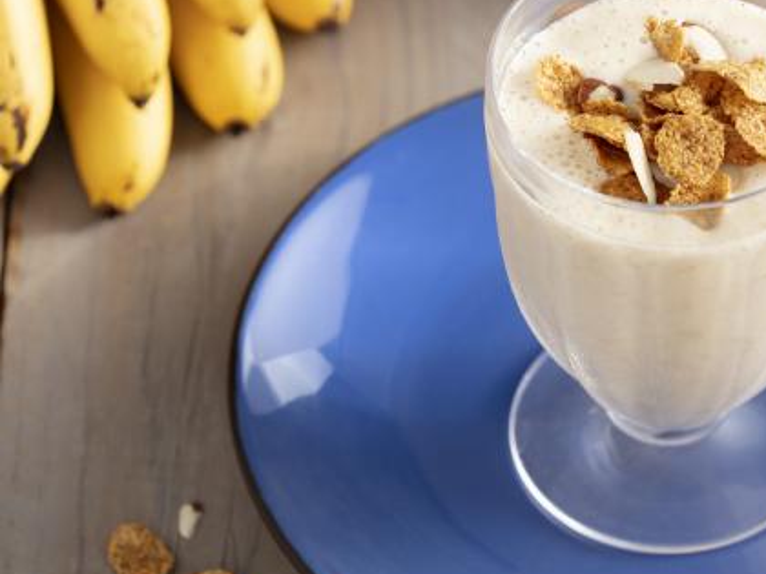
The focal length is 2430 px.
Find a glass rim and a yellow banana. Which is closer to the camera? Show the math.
Glass rim: at (675, 208), depth ≈ 51.8 cm
Yellow banana: at (110, 128), depth ≈ 69.0 cm
Depths: 51.8 < 69.0
Answer: glass rim
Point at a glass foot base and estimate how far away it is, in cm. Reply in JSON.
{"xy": [662, 471], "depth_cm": 65.0}
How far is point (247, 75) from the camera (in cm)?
70.8
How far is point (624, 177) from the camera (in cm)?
53.4
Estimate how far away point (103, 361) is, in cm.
66.9
